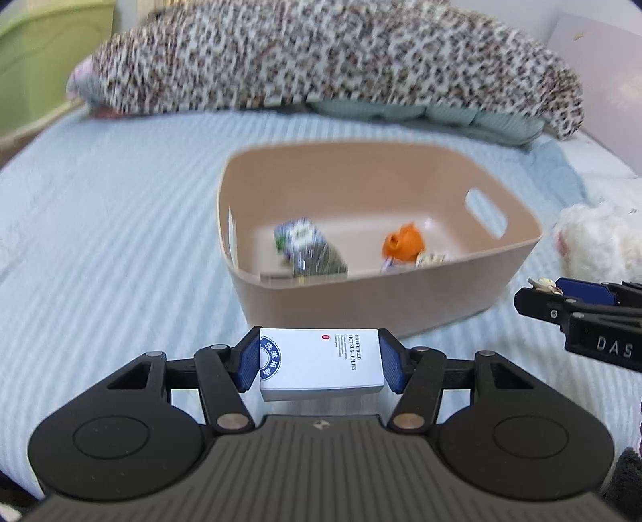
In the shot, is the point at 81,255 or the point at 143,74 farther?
the point at 143,74

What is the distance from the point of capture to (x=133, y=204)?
36.9 cm

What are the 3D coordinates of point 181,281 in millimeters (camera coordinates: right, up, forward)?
(-147, -21, 290)

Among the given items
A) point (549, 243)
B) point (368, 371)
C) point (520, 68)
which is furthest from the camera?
point (520, 68)

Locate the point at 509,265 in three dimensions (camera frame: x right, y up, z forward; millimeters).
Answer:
(161, -3, 221)

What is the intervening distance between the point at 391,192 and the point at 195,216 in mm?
256

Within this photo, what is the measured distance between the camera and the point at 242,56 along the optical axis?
1.788 ft

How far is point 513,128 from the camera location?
625 mm

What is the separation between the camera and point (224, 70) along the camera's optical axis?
56.6cm

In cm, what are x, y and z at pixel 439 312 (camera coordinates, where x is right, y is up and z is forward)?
(10.0, -4.3, 23.9)

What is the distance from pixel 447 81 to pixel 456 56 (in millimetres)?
68

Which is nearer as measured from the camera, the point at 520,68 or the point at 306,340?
the point at 306,340

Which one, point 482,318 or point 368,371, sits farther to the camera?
point 482,318

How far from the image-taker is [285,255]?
0.326 meters

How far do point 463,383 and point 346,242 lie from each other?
27.9 cm

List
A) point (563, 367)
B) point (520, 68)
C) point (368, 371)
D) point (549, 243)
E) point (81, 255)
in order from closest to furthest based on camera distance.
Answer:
point (368, 371)
point (563, 367)
point (81, 255)
point (549, 243)
point (520, 68)

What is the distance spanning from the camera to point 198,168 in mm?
447

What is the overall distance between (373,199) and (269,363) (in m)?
0.295

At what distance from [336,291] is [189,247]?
0.225m

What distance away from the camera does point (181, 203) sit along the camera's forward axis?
0.379 meters

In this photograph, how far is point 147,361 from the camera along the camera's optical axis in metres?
0.082

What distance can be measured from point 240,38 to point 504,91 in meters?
0.646

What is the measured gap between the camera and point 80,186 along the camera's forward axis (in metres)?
0.398
